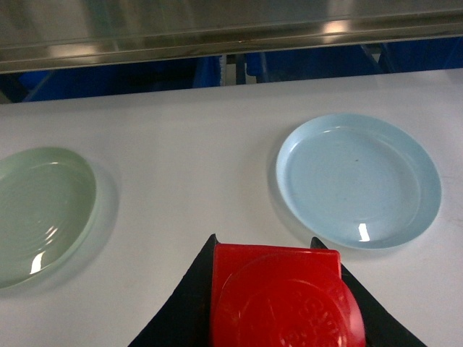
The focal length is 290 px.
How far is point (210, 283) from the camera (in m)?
0.068
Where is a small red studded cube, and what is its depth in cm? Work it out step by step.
Location: (278, 299)
Edges: (211, 295), (352, 295)
Apparent size = 352 - 211 = 141 px
Real size ≈ 3.0 cm
Depth = focal length · real size / apparent size = 290 · 3.0 / 141 = 6.2 cm
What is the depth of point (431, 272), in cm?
28.9
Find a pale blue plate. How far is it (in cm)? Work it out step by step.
Location: (359, 180)
Edges: (282, 144), (433, 219)
Apparent size = √((433 - 282)² + (219 - 144)²) = 169 px
Real size ≈ 18.4 cm
Depth = focal length · real size / apparent size = 290 · 18.4 / 169 = 31.6 cm
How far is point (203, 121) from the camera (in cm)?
42.2
